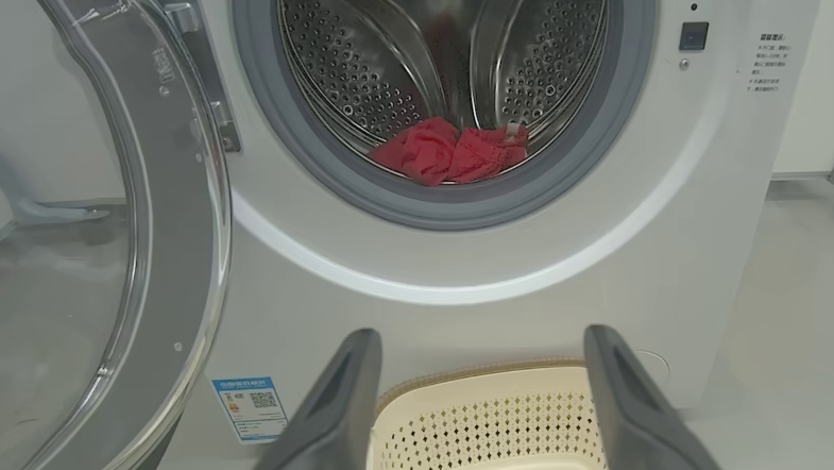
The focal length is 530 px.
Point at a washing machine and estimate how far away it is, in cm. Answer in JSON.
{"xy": [84, 102], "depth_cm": 26.5}
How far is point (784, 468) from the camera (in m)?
0.588
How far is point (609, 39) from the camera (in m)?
0.426
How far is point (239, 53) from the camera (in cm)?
39.3
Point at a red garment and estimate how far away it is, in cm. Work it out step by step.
Location: (490, 150)
Edges: (453, 157), (525, 149)
Apparent span = √((525 - 453)² + (157 - 149)²) = 72 px
Actual span ≈ 7.4 cm
Distance from the camera = focal length × actual span / apparent span = 530 × 7.4 / 72 = 54.5 cm
